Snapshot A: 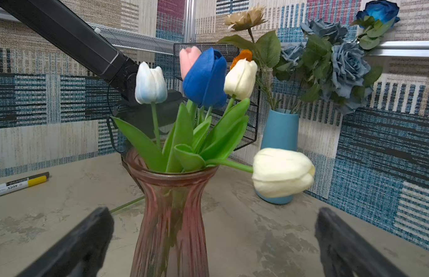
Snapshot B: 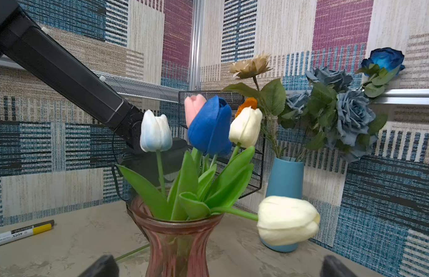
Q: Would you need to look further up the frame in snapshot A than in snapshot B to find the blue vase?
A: Yes.
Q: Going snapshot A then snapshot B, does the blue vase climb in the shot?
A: No.
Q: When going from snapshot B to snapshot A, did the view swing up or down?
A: Down.
